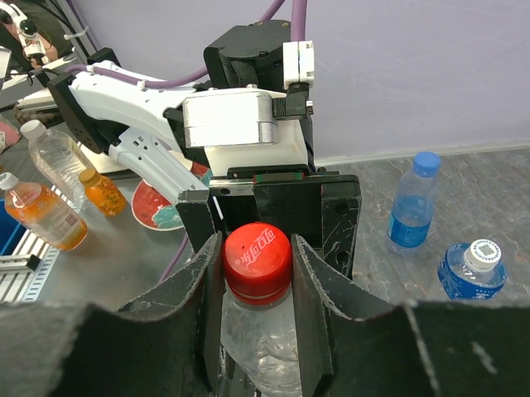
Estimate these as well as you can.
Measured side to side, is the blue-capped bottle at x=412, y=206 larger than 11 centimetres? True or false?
False.

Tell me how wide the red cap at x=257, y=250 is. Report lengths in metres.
Roughly 0.02 metres.

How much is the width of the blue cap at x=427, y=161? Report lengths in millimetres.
Roughly 33 millimetres.

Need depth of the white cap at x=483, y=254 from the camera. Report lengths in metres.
Roughly 0.35 metres.

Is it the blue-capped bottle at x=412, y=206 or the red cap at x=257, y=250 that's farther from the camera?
The blue-capped bottle.

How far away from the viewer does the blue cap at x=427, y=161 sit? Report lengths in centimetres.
Roughly 42 centimetres.

